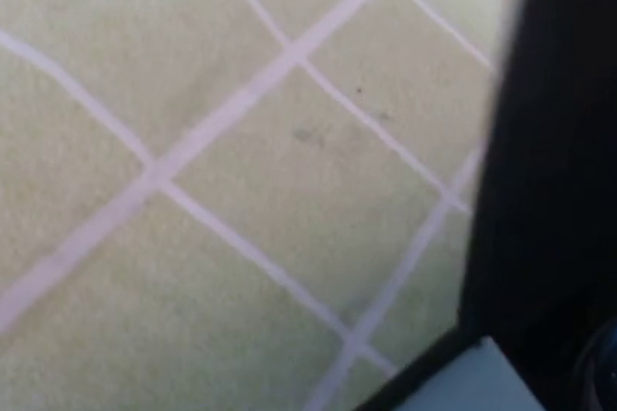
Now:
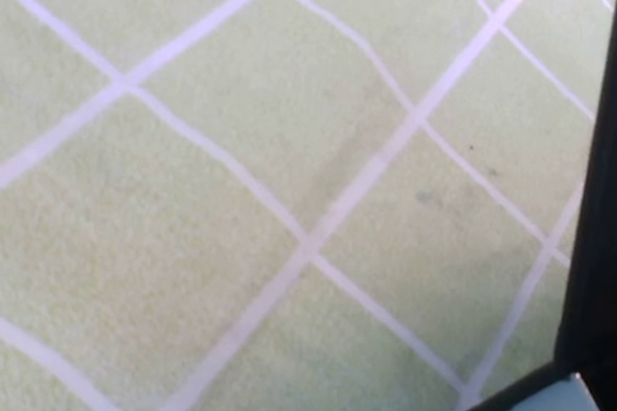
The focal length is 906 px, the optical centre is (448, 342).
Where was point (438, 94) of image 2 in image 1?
[320, 33]
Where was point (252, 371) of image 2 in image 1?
[80, 301]
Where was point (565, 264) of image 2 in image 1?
[467, 214]
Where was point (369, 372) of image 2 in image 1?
[231, 311]
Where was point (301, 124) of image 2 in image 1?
[154, 46]
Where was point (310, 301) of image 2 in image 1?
[158, 231]
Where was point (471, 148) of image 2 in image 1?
[359, 89]
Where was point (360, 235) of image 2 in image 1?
[223, 166]
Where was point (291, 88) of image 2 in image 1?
[142, 9]
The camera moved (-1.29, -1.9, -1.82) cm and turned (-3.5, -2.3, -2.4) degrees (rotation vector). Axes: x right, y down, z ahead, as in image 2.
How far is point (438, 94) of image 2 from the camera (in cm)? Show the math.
In image 1: (320, 33)
Lens distortion: small
With the camera's turn undone = (320, 33) rotated by (3.5, 2.3, 2.4) degrees = (369, -33)
Disparity in y = -33 - 94 = -127 px
Pixels from centre = -33 - 342 = -375 px
Depth = (focal length × move down - pixels from centre × move ahead) / disparity = (906 × (-1.9) - (-375) × (-1.82)) / (-127) = (-1721.4 - 682.5) / (-127) = -2403.9 / (-127) = 18.9 cm
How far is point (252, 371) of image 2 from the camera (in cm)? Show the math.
In image 1: (80, 301)
Lens distortion: small
With the camera's turn undone = (80, 301) rotated by (3.5, 2.3, 2.4) degrees = (123, 232)
Disparity in y = 232 - 371 = -139 px
Pixels from centre = 232 - 342 = -110 px
Depth = (focal length × move down - pixels from centre × move ahead) / disparity = (906 × (-1.9) - (-110) × (-1.82)) / (-139) = (-1721.4 - 200.2) / (-139) = -1921.6 / (-139) = 13.8 cm
